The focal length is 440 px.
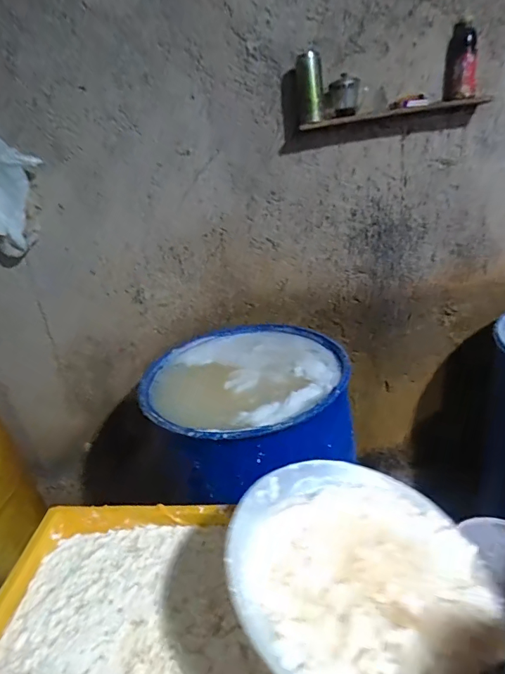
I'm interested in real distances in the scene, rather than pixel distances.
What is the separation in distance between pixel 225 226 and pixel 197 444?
2.175ft

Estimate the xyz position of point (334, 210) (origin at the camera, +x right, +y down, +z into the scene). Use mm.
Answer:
(246, -381, 1309)

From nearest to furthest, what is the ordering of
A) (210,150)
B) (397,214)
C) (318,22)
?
1. (318,22)
2. (210,150)
3. (397,214)

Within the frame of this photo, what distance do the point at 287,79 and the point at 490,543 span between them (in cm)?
139.7

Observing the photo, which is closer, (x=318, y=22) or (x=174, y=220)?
(x=318, y=22)

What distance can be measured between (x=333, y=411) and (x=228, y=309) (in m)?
0.555

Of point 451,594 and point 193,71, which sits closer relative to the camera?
point 451,594

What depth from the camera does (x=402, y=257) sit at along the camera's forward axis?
4.606 ft

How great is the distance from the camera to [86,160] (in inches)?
47.39

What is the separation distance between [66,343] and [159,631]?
44.38 inches

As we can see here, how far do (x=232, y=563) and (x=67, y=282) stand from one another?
1142 millimetres

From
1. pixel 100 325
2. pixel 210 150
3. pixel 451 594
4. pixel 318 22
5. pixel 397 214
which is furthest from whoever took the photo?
pixel 100 325

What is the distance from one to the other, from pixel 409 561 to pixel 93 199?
3.855 ft

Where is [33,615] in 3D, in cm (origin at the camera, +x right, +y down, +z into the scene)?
(-30.9, 39.3, 61.6)

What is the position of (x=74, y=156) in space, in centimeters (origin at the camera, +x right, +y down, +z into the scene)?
(-48.8, -49.4, 119.5)

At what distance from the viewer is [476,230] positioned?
1.389 metres

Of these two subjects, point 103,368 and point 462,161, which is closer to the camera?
point 462,161

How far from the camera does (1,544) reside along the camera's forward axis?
4.455 feet

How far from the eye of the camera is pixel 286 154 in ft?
3.980

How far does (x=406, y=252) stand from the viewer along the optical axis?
1.398 m

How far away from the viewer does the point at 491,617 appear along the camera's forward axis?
0.484 m

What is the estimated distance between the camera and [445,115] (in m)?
1.178

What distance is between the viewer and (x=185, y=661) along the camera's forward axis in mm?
543
